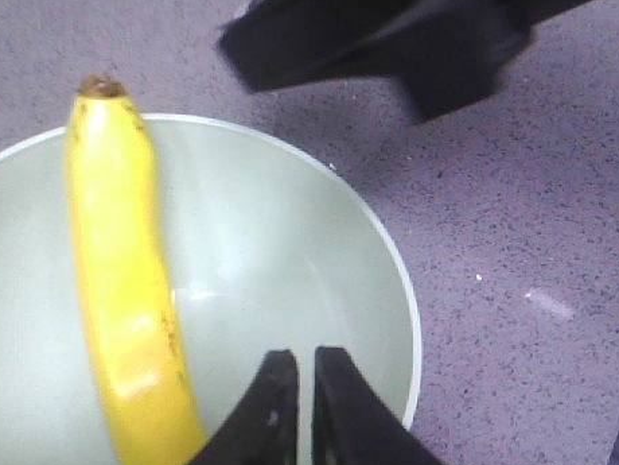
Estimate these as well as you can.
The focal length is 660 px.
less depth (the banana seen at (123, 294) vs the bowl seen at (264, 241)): The banana
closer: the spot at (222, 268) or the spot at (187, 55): The spot at (222, 268)
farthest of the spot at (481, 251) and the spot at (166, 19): The spot at (166, 19)
